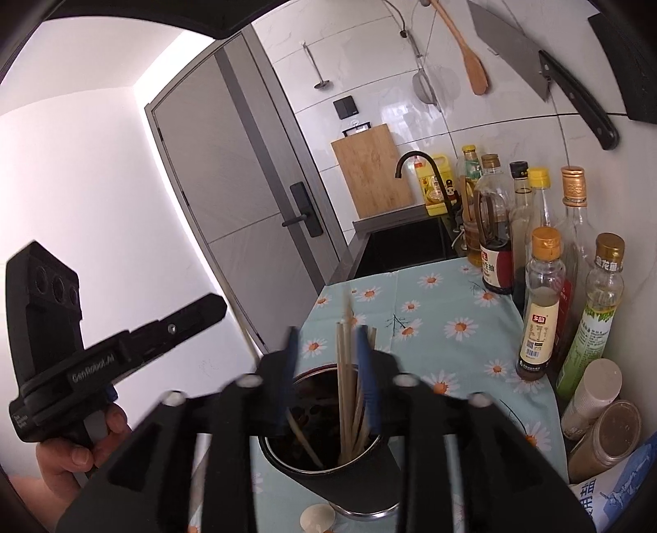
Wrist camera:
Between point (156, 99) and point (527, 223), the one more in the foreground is point (527, 223).
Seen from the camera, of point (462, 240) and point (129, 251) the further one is point (129, 251).
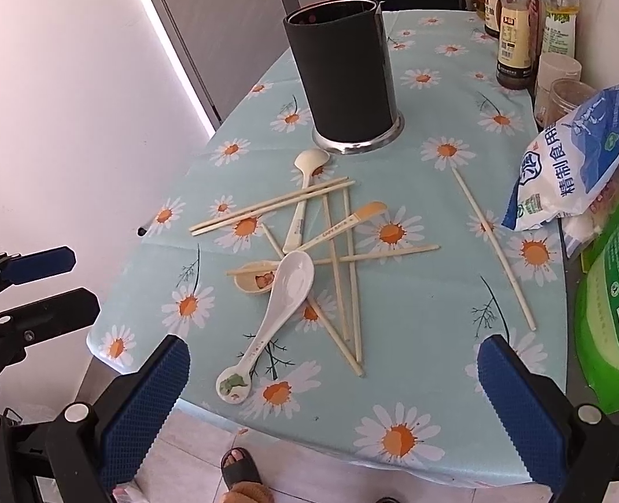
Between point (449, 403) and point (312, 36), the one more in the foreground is point (449, 403).
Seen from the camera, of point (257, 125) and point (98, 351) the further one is point (257, 125).
